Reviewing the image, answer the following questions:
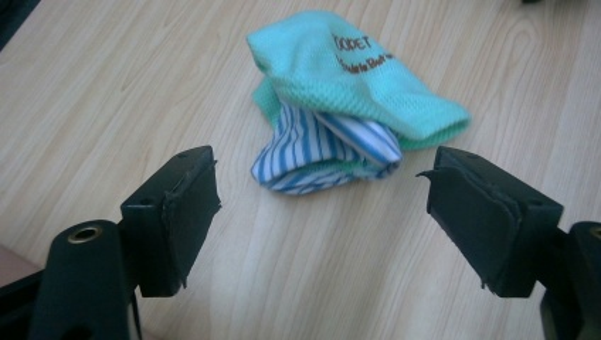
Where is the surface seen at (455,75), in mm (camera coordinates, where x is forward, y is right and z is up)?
(219, 112, 67)

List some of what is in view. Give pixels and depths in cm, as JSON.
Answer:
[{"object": "smaller folded blue-and-white striped cloth", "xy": [319, 152], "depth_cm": 18.1}]

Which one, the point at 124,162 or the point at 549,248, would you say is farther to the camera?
the point at 124,162

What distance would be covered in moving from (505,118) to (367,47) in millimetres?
103

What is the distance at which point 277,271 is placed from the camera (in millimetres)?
201

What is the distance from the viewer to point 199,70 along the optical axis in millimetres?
272

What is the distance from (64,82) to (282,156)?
26.3 centimetres

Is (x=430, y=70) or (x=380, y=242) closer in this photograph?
(x=380, y=242)

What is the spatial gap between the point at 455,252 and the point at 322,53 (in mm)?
140

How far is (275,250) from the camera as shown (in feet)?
0.675

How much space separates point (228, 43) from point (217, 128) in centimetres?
8.5

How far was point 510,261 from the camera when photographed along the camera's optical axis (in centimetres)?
7.0

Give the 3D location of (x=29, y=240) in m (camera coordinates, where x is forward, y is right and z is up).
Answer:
(0.250, -0.222, -0.058)

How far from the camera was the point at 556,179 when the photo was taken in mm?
184

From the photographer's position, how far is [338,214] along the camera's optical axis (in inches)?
8.07

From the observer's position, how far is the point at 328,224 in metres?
0.204

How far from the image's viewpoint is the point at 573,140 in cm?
18.9

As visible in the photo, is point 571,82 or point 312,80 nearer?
point 312,80
